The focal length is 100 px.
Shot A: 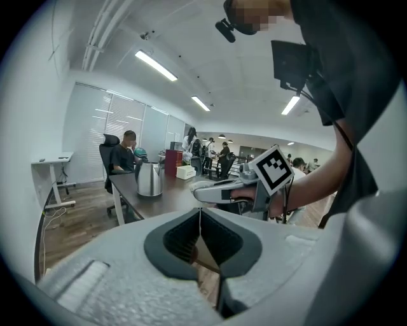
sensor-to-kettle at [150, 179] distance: 49 cm
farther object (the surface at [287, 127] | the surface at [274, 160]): the surface at [287, 127]
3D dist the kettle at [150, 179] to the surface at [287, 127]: 549 cm
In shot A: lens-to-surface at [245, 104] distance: 399 cm
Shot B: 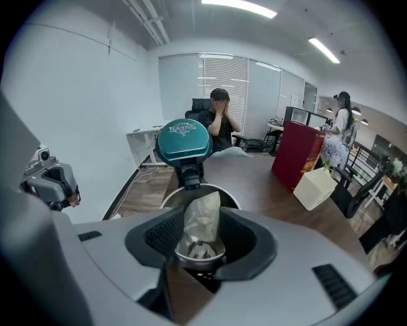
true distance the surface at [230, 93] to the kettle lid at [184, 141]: 264 cm
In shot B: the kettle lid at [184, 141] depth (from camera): 14 cm
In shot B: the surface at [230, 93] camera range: 205 cm
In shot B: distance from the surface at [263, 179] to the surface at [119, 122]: 182 cm
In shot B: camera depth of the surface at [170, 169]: 178 cm
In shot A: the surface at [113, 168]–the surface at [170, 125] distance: 319 cm
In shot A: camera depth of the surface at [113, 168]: 100 cm
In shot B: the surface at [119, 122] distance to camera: 112 cm
